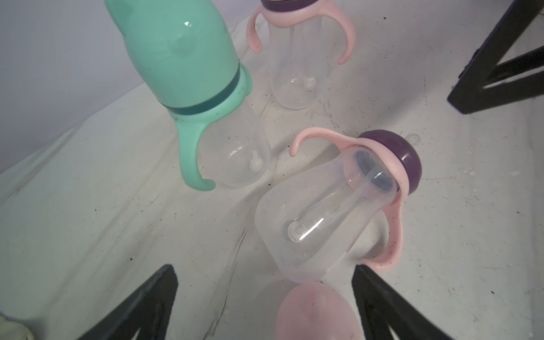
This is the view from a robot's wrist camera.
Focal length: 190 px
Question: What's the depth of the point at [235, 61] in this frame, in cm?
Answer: about 13.8 centimetres

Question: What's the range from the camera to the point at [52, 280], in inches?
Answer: about 9.3 inches

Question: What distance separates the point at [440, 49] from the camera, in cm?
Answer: about 29.2 centimetres

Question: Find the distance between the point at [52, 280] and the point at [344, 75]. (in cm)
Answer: about 47.8 centimetres

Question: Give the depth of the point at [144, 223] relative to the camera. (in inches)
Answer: about 9.8 inches

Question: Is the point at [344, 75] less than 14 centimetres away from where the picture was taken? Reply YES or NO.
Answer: NO

